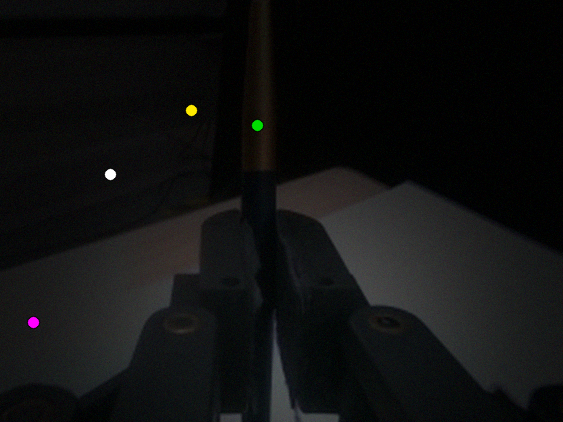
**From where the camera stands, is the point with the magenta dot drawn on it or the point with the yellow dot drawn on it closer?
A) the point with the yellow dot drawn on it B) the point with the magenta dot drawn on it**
B

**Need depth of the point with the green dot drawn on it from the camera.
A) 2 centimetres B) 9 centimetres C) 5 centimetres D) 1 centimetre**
B

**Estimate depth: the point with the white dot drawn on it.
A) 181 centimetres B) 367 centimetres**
A

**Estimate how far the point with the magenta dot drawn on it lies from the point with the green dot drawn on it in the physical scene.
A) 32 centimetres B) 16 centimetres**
A

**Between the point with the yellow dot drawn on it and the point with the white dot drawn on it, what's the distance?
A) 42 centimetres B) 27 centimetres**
A

